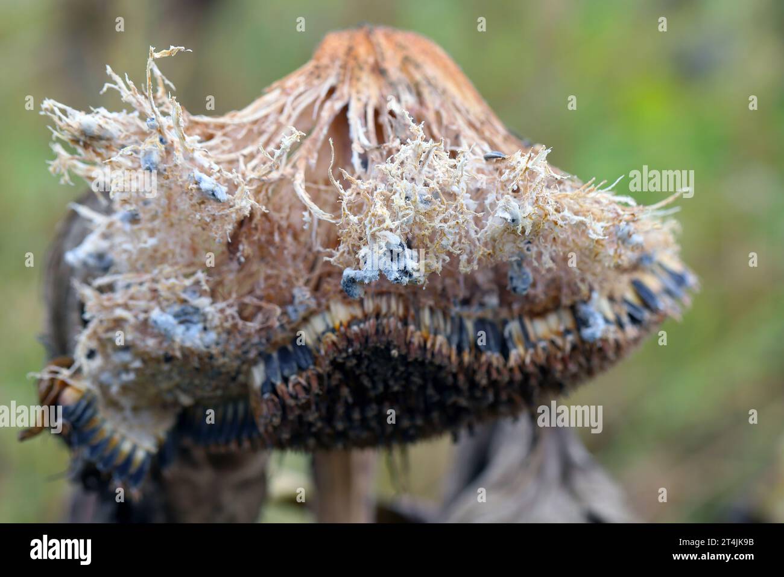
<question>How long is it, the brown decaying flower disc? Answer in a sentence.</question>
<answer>From one end to the other, the brown decaying flower disc is roughly 5.3 inches.</answer>
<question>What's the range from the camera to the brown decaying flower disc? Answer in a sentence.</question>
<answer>The photo places the brown decaying flower disc at a depth of 9.3 inches.</answer>
